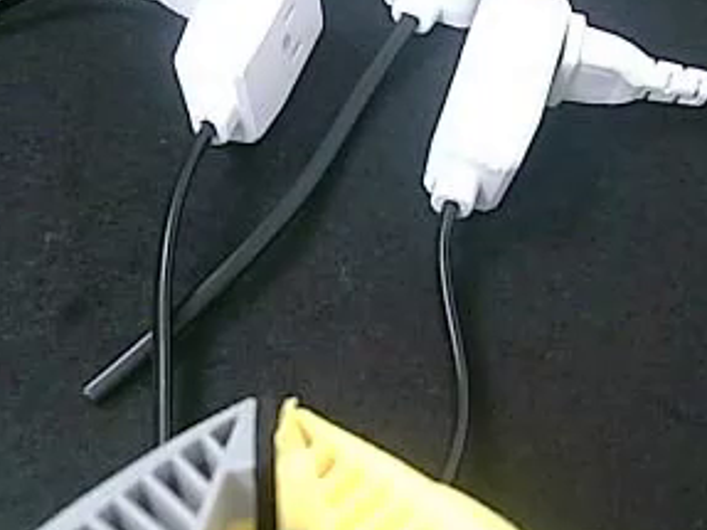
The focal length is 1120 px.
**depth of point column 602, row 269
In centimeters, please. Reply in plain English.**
Point column 602, row 269 lies at roughly 25.2 cm from the camera.

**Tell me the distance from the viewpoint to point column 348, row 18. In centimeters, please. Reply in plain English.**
The camera sees point column 348, row 18 at a depth of 30.0 cm.

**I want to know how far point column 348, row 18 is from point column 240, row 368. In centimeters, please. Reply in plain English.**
The distance separating point column 348, row 18 and point column 240, row 368 is roughly 10.8 cm.

